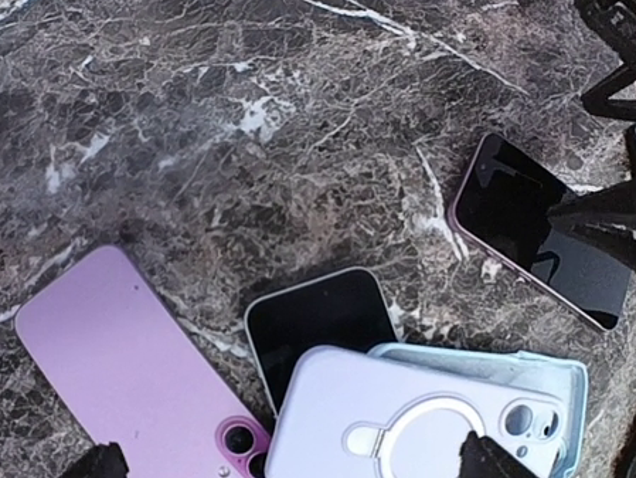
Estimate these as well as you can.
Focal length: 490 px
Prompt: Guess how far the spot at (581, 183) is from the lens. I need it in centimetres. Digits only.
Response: 31

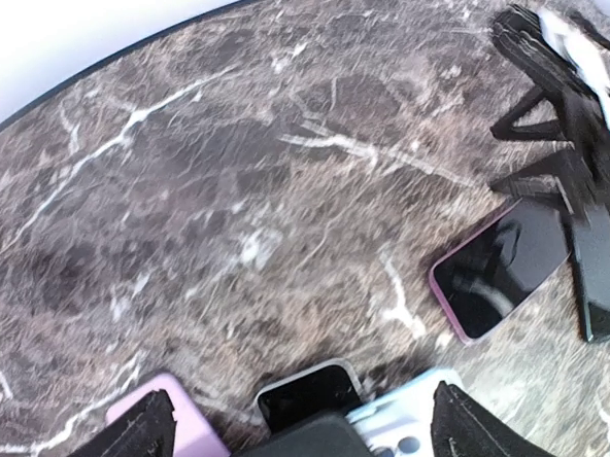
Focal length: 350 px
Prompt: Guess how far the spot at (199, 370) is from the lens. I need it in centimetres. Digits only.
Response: 23

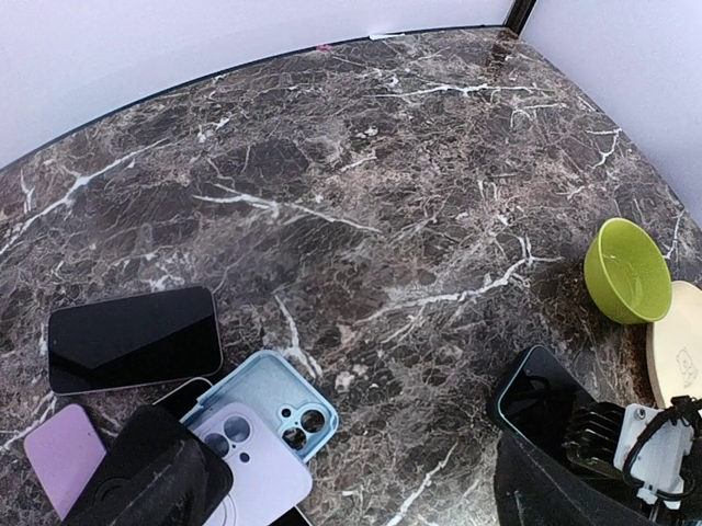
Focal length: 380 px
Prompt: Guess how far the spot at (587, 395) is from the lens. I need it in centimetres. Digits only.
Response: 26

